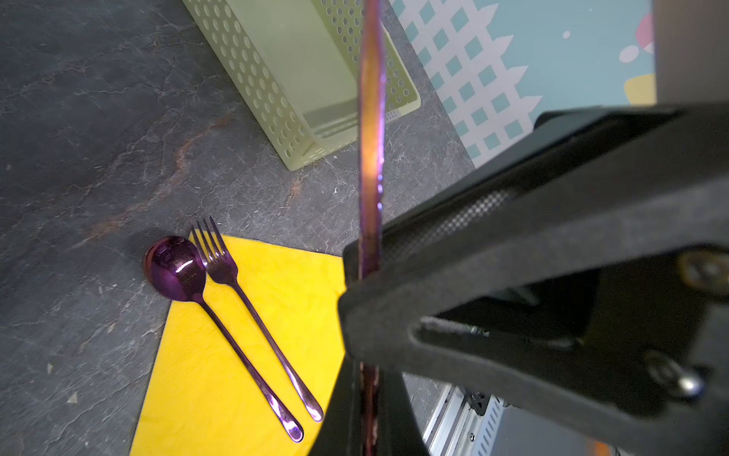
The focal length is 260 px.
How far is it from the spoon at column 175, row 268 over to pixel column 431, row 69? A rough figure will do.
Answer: Around 63 cm.
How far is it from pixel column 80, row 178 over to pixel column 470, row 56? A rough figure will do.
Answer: Around 64 cm.
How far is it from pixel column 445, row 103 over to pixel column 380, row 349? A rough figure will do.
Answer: Around 66 cm.
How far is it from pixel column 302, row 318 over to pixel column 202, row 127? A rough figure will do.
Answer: Around 21 cm.
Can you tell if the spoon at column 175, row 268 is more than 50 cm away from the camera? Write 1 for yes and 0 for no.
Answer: 0
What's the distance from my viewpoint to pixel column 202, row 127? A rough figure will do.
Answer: Around 26 cm.
